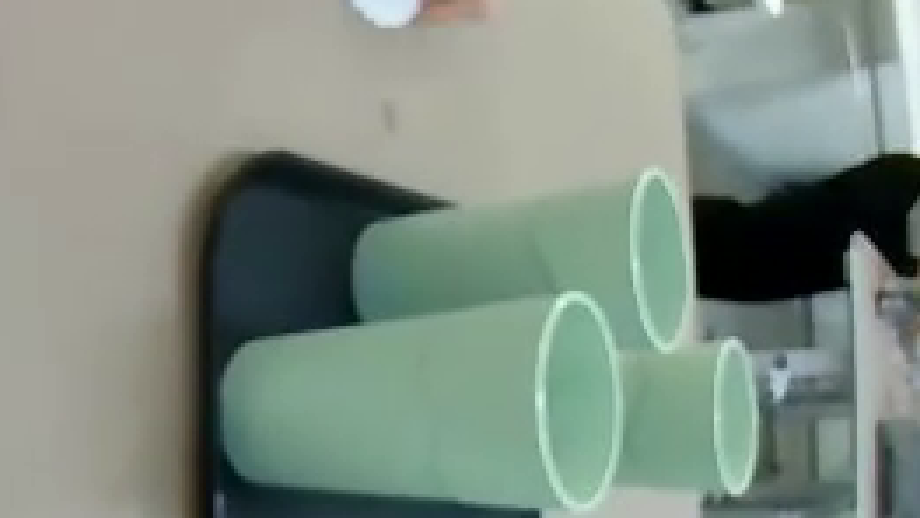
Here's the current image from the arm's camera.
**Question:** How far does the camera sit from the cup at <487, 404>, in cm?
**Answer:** Roughly 47.4 cm.

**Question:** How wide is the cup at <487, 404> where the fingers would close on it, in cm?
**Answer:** Roughly 7.1 cm.

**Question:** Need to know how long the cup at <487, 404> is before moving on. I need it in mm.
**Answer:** Roughly 170 mm.

